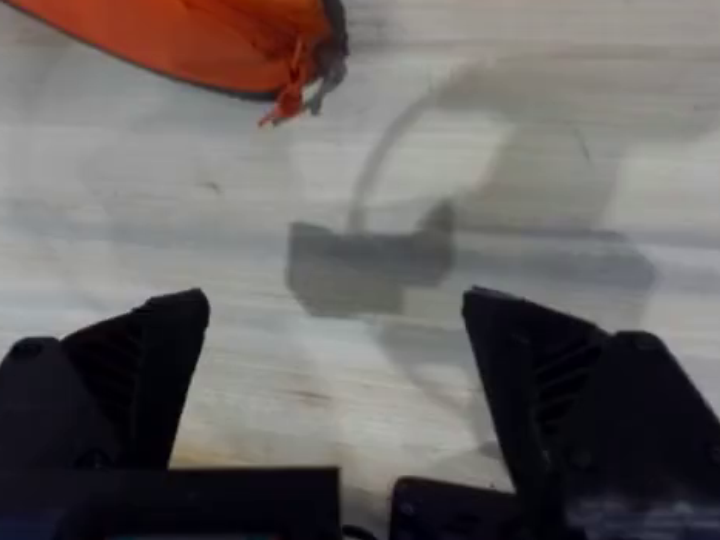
the point at x=241, y=20 distance from lens: 23 cm.
the point at x=677, y=51 vs the point at x=378, y=417 closest: The point at x=677, y=51.
distance from camera to the point at x=706, y=212: 29 cm.
the point at x=241, y=20 / the point at x=651, y=330 distance: 25 cm.
the point at x=62, y=236 camera depth: 35 cm.
